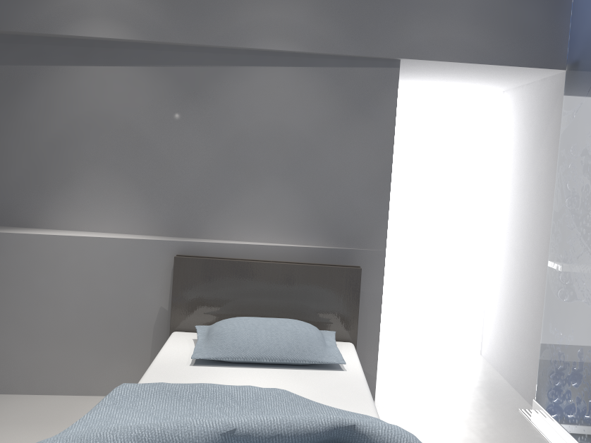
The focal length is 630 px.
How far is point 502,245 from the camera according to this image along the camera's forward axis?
4.48m

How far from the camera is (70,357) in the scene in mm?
3492

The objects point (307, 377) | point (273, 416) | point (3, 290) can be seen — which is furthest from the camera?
point (3, 290)

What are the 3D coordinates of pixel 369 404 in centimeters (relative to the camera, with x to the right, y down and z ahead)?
(30, 74, 255)

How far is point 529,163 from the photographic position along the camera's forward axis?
13.3 ft

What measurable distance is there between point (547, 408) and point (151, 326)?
2.27 metres

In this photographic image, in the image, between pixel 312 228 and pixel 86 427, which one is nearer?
pixel 86 427

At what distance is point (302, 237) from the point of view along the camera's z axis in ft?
11.9

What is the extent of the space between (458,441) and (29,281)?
243cm

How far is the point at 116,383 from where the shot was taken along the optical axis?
3538mm

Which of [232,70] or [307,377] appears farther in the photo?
[232,70]

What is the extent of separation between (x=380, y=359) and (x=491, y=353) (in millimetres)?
815

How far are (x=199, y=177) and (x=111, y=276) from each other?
0.74 metres

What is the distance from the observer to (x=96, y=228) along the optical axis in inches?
143

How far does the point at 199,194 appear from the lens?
3612mm

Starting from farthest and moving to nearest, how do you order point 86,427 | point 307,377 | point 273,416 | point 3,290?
point 3,290 → point 307,377 → point 86,427 → point 273,416

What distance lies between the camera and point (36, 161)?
3.58 metres

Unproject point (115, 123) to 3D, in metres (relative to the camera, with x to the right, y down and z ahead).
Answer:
(-1.03, -0.56, 3.57)

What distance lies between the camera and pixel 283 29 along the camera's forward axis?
3474 mm

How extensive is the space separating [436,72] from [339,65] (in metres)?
0.75

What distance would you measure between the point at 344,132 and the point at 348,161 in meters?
0.17

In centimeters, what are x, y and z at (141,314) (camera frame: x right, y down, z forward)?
(-86, 52, 352)
